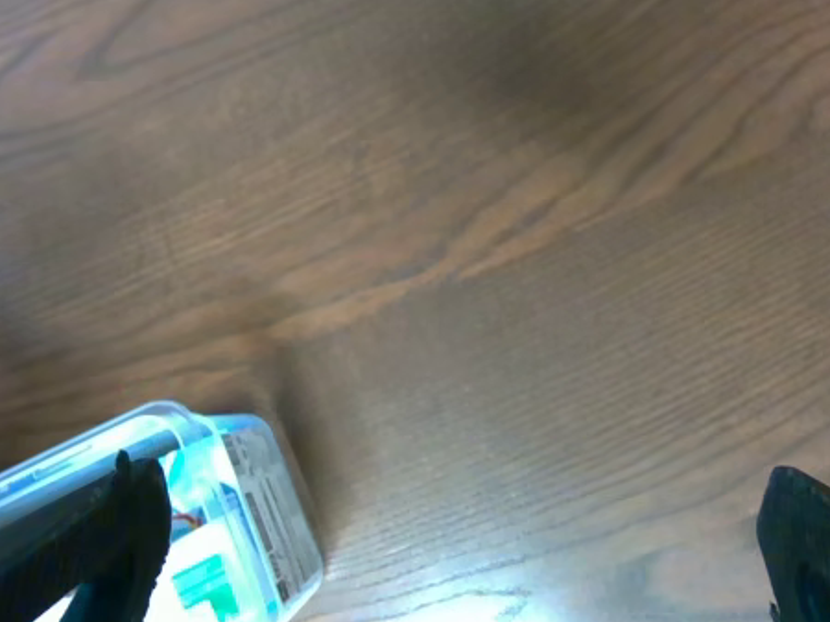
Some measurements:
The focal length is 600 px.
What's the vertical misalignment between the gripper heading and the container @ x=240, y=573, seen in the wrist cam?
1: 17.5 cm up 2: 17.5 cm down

2

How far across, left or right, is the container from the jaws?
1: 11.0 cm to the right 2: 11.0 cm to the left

2

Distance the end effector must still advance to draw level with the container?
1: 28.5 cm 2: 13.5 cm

2

